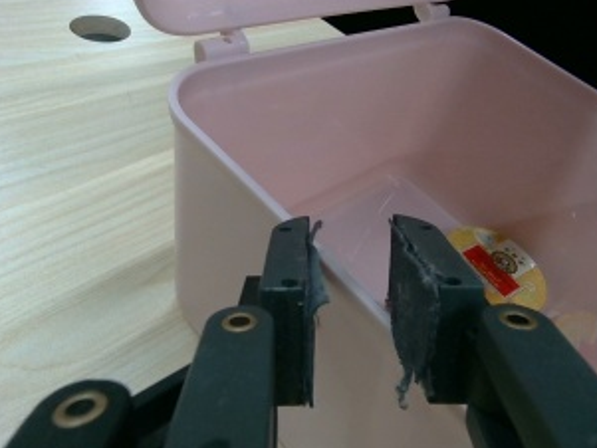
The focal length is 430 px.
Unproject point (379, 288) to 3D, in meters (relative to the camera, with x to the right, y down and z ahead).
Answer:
(0.049, 0.039, 0.256)

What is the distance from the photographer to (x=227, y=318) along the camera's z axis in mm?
71

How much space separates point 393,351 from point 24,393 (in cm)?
17.1

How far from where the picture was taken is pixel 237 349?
6.4 centimetres

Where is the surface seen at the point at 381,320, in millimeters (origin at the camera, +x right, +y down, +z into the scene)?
(18, 21, 92)

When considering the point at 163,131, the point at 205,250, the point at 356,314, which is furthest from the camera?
the point at 163,131

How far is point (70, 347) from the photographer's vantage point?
20.2cm

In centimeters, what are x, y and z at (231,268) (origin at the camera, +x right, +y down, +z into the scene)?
(-2.5, 1.7, 16.5)

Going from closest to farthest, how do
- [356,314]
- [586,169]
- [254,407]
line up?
1. [254,407]
2. [356,314]
3. [586,169]

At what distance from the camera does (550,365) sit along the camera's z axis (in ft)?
0.191

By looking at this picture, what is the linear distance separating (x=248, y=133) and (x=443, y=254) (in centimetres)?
14.8

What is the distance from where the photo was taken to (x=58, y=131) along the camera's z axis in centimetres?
29.3

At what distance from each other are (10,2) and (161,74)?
151 millimetres

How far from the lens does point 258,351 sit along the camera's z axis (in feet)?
0.208

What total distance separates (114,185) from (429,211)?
215mm

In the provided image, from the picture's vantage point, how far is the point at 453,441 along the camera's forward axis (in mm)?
89

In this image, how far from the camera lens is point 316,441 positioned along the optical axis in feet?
0.534

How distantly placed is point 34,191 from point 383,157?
227 mm

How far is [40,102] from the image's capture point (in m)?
0.307

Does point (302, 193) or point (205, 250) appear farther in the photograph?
point (302, 193)

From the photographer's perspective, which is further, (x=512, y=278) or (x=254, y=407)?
(x=512, y=278)

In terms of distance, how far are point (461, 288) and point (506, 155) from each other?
0.794ft

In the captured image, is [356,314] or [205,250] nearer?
[356,314]
